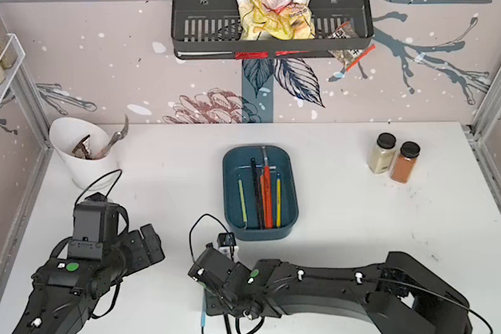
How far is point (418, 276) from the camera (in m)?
0.543
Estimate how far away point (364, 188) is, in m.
1.123
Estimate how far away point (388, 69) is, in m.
1.159
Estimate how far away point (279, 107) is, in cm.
124.3
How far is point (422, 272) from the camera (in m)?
0.549
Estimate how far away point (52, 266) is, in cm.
58.9
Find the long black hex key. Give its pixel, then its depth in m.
(252, 160), 1.130 m
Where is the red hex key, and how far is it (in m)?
(267, 174), 1.114 m
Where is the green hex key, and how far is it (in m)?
(243, 195), 1.095 m
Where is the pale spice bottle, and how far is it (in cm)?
(382, 155), 108.8 cm
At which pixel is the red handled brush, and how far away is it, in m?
(335, 77), 1.185 m
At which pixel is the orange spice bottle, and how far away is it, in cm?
(403, 171), 110.0 cm
